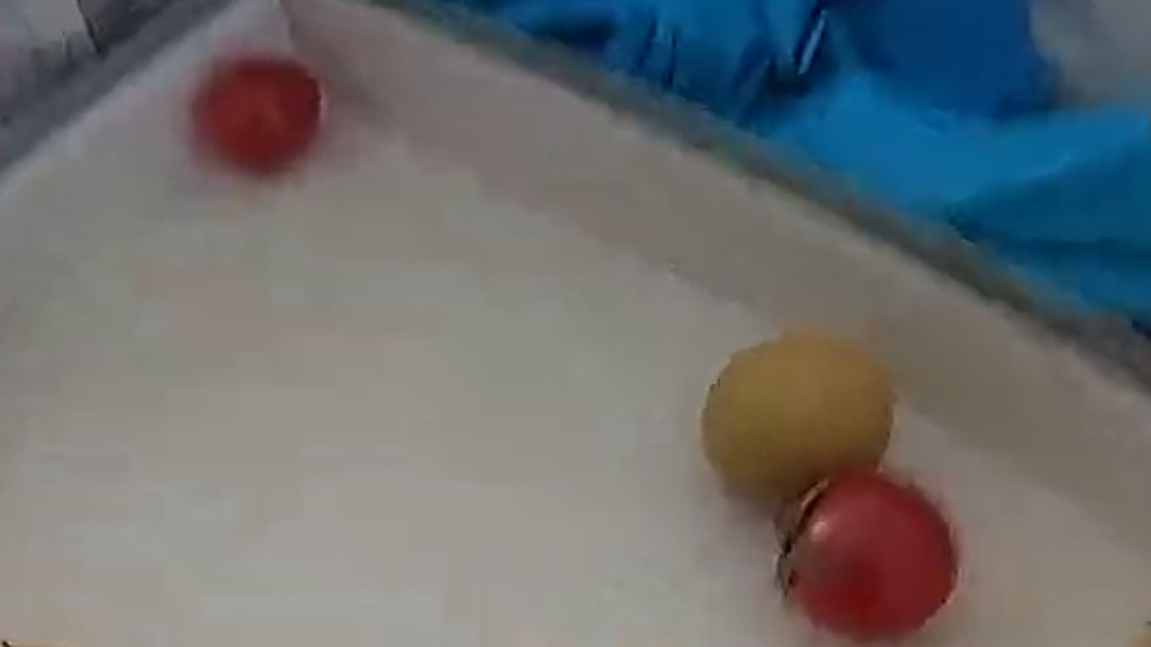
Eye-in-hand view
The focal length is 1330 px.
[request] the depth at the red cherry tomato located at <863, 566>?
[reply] 0.171 m.
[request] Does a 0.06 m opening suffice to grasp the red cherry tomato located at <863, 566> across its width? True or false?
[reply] true
